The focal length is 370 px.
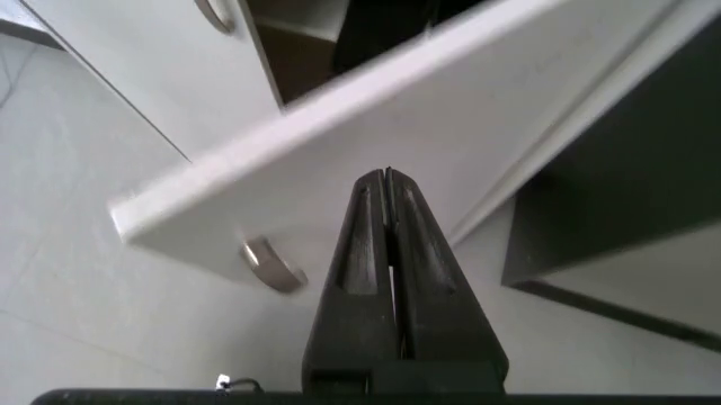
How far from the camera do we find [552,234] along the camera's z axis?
730mm

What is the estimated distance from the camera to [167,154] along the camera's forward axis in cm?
103.9

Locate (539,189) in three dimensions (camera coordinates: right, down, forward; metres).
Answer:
(0.418, -0.027, 0.850)

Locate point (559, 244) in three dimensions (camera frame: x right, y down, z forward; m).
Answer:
(0.376, 0.081, 0.688)

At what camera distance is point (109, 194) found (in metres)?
1.023

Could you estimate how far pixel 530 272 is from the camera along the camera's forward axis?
78.4cm

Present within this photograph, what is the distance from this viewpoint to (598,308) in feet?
2.900

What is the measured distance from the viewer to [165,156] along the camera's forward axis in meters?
1.040

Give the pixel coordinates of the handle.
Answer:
[270,262]

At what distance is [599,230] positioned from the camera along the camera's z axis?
0.568m

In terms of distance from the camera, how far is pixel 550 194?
78.5 cm
